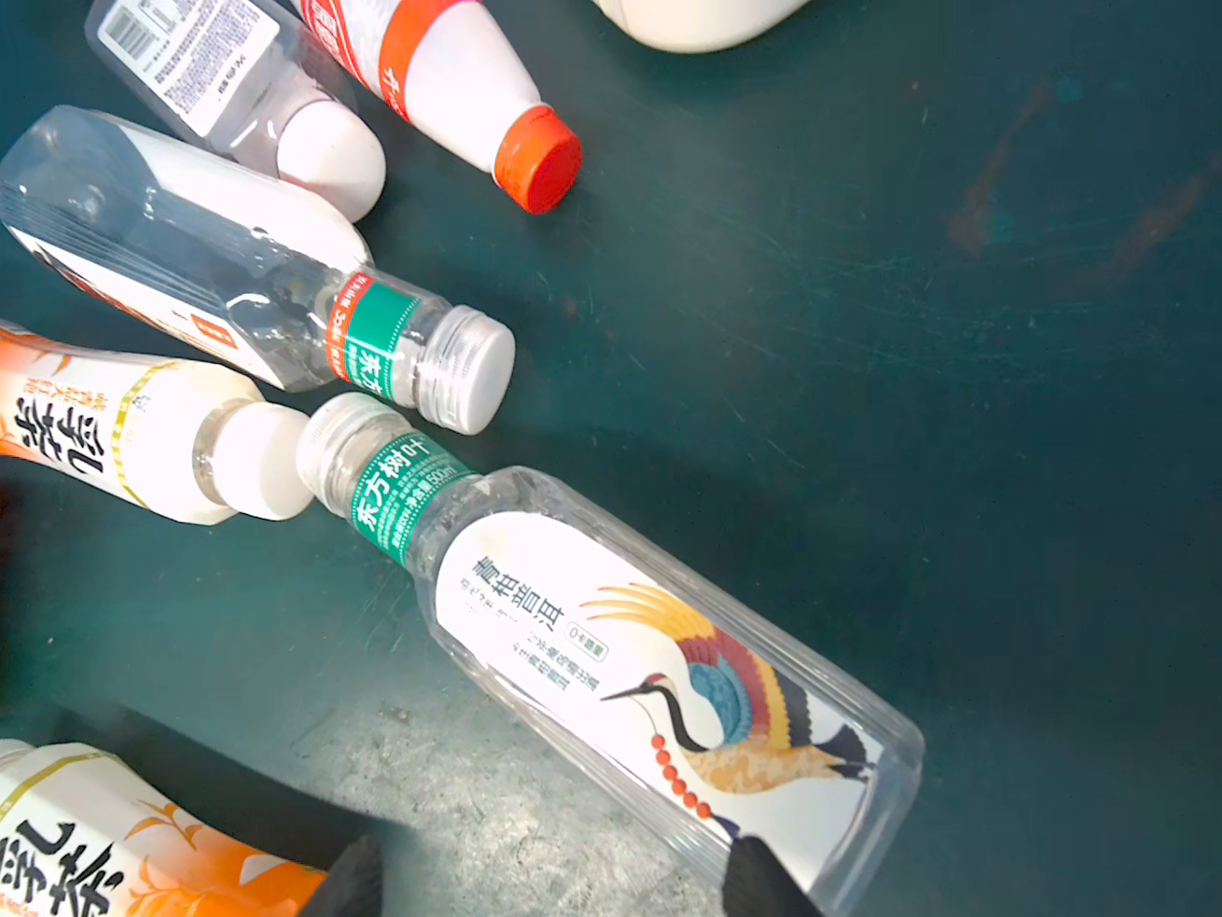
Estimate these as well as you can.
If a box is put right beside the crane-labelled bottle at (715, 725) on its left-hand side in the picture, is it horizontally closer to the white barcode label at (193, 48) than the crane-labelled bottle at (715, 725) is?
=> Yes.
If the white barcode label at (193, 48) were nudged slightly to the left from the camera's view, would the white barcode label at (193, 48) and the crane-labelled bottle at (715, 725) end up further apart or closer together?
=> Further apart.
